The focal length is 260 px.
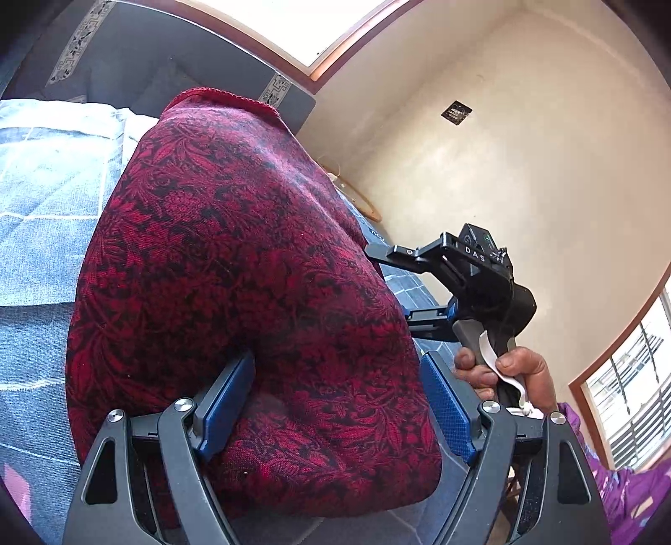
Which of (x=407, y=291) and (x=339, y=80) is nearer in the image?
(x=407, y=291)

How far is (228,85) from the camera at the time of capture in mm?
821

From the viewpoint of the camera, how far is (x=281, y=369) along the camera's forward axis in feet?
0.34

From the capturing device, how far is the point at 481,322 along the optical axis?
207 mm

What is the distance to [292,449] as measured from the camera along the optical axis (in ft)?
0.27

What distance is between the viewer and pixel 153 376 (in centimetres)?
7.6

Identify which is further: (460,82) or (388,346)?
(460,82)

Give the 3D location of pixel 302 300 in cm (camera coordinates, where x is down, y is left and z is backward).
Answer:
(0.7, 1.4, -10.3)

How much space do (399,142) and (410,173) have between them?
0.30 metres

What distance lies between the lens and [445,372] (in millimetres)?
88

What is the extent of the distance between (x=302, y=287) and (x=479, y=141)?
1.87 meters

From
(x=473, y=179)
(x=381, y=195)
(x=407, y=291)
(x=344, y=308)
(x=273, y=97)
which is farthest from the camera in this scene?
(x=381, y=195)

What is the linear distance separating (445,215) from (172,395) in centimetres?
170.8

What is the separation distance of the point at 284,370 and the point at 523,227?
1638 mm

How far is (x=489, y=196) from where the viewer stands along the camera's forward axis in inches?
53.21

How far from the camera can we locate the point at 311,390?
0.10 metres

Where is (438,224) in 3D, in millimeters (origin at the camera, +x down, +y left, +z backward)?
(-387, -654, -1562)

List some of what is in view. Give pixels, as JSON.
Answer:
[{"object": "dark headboard", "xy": [139, 63]}, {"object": "purple sleeve", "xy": [629, 491]}]
